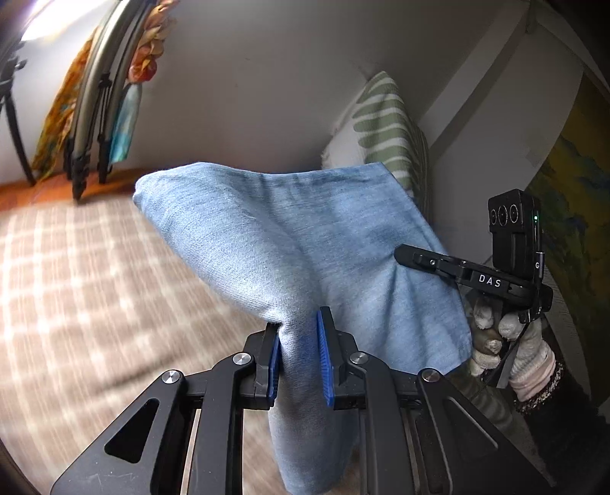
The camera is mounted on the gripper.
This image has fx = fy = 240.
(1) Distance of the spot at (364,113) from the lens? Reply in plain English.
Solution: The picture puts the spot at (364,113) at a depth of 434 millimeters.
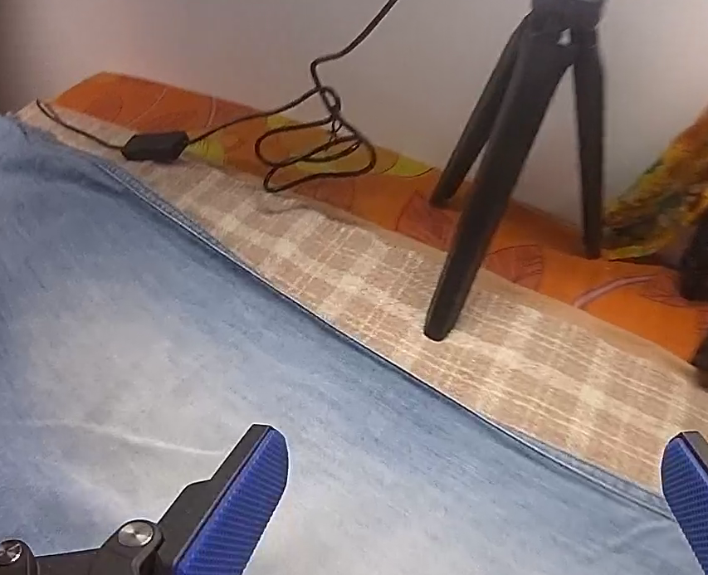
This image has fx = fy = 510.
(2) Distance of the spot at (306,210) from the lens? Reply in plain English.
Solution: The picture puts the spot at (306,210) at a depth of 318 millimeters.
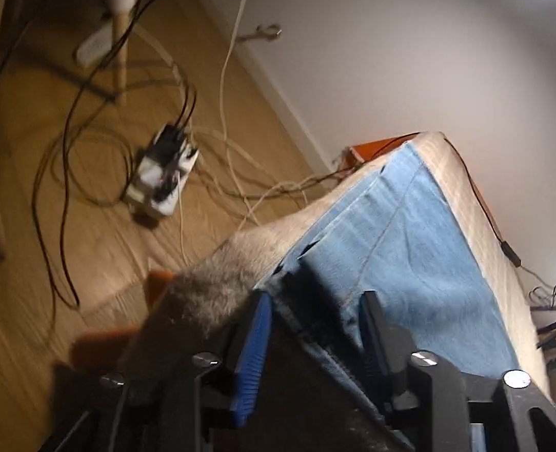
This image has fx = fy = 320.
(3) Distance of the spot at (301,329) from the lens? Reply in plain English.
Solution: The picture puts the spot at (301,329) at a depth of 131 millimeters.
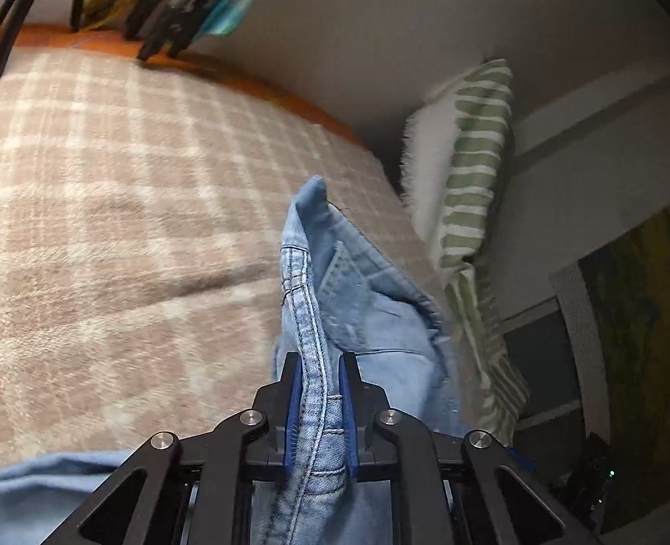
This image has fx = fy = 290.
(4) Distance of the spot at (331,450) from the lens? Reply in plain English.
Solution: The picture puts the spot at (331,450) at a depth of 89 millimeters.
